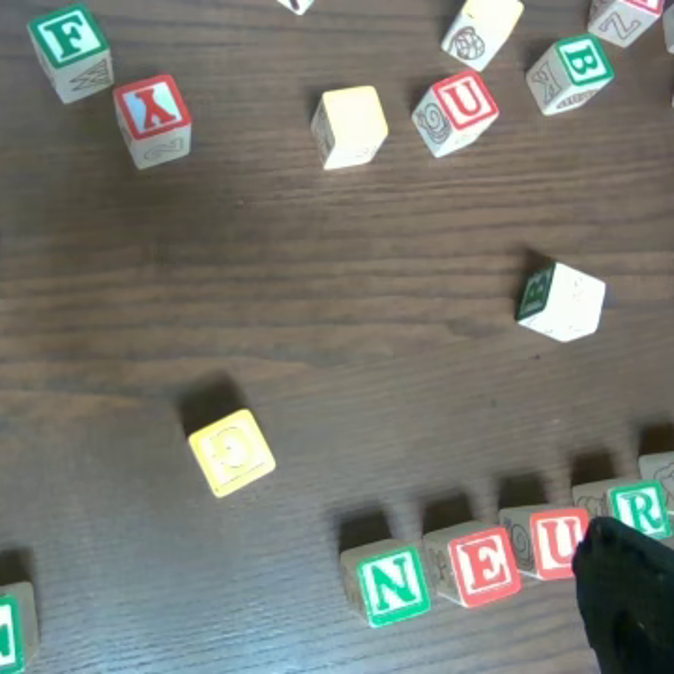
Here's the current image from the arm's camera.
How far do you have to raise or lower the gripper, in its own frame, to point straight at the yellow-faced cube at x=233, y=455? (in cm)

down by 9.4

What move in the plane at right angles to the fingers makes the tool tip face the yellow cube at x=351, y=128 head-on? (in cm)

right by 3.8; up by 3.1

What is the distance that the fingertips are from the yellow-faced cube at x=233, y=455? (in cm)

17.7

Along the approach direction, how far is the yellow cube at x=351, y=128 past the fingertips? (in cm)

25.8

